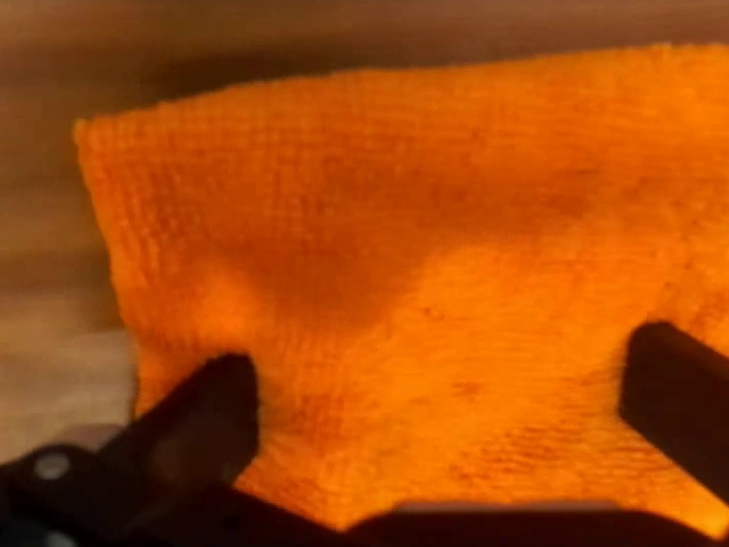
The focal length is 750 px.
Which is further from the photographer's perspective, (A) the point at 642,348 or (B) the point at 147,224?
(A) the point at 642,348

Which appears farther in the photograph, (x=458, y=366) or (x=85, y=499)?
(x=458, y=366)

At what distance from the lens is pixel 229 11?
4.58 inches

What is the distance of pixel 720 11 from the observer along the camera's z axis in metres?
0.14

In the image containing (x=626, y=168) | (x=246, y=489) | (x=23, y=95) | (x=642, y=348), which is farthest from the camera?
(x=642, y=348)

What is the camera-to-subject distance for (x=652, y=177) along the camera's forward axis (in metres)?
0.14

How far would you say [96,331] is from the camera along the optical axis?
136 millimetres

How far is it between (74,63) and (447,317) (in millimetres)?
80

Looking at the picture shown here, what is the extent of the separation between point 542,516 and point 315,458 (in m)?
0.06

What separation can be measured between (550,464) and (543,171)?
0.218 ft

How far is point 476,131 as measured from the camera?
127mm

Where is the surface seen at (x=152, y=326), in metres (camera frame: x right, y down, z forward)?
(-0.038, 0.010, 0.132)

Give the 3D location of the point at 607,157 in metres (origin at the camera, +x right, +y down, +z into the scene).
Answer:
(0.041, -0.020, 0.133)

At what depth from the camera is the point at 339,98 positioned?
122 mm

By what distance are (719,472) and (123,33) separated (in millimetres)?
124

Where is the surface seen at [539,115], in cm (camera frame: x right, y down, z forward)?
(2.9, -2.7, 12.8)

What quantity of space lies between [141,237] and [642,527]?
0.09 meters

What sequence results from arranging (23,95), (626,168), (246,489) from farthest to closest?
1. (626,168)
2. (23,95)
3. (246,489)

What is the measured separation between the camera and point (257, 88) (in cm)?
12.0

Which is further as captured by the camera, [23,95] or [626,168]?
[626,168]

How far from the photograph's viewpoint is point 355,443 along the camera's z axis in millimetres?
150

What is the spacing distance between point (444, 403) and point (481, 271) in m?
0.03

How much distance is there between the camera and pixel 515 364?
153 mm
